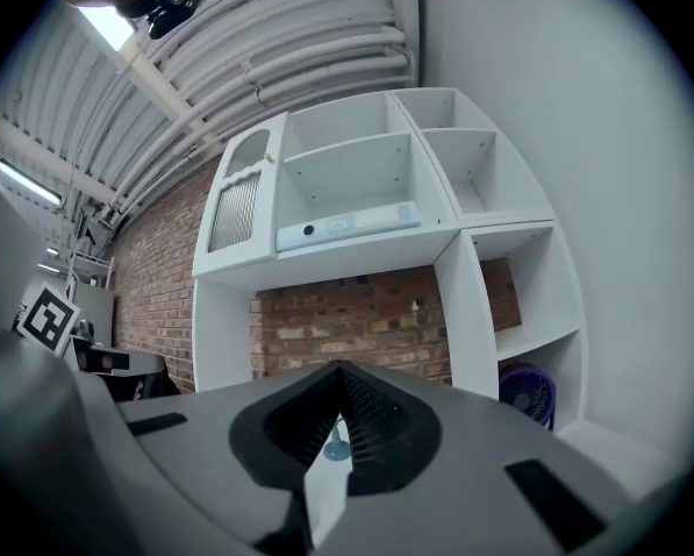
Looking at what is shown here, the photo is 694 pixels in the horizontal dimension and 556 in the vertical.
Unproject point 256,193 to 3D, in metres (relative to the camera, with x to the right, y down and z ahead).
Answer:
(-0.262, -0.247, 0.445)

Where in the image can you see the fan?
(528, 397)

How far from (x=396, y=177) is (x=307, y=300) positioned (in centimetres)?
58.3

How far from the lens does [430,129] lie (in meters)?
0.40

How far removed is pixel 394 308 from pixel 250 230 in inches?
20.84

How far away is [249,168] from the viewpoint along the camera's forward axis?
480 mm

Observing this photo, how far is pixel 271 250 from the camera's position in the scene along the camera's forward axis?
1.247ft

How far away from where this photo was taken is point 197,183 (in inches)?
44.63

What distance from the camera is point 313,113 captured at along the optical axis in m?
0.55

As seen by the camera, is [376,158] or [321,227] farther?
[376,158]

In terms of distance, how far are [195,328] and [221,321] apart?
0.10 meters

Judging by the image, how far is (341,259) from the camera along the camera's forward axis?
0.44m

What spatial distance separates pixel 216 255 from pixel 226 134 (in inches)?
53.87

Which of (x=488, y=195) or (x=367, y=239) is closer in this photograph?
(x=367, y=239)

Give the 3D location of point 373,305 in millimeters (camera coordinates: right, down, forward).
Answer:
(99, 101, 641)

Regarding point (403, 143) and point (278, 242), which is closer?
point (278, 242)

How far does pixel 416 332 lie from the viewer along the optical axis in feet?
1.94

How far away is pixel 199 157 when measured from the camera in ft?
3.72
